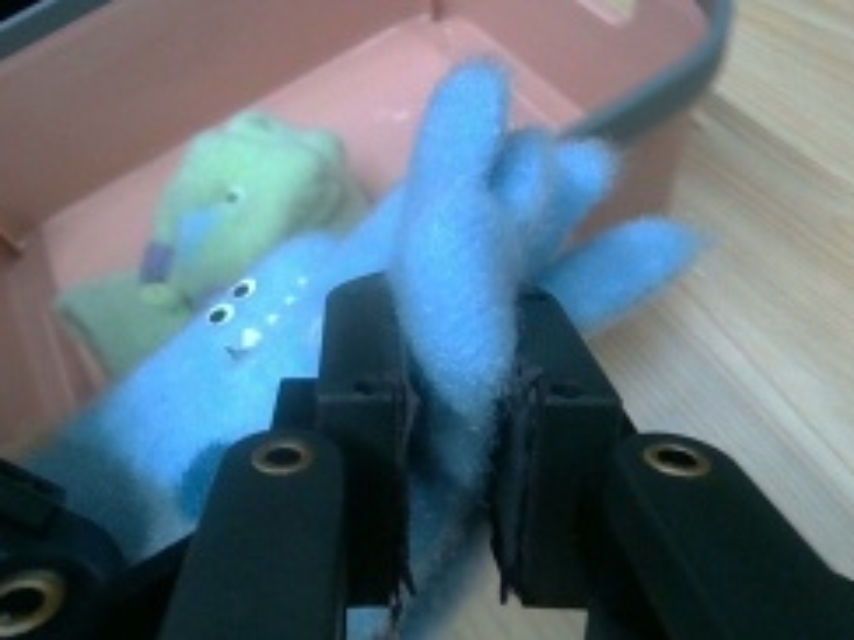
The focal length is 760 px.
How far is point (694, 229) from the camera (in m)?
0.28
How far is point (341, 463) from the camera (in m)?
0.07
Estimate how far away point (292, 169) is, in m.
0.26
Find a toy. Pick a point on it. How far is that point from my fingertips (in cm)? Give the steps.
Where the fingertips would meet: at (419, 351), depth ≈ 11.2 cm
Toy: at (260, 190), depth ≈ 26.1 cm
Forward = object depth - fingertip depth = 26.1 - 11.2 = 14.9 cm
Right of the fingertips ≈ -4.3 cm
Down from the fingertips ≈ -4.6 cm
Distance = √(forward² + right² + down²) = √(14.9² + (-4.3)² + (-4.6)²) = 16.2 cm
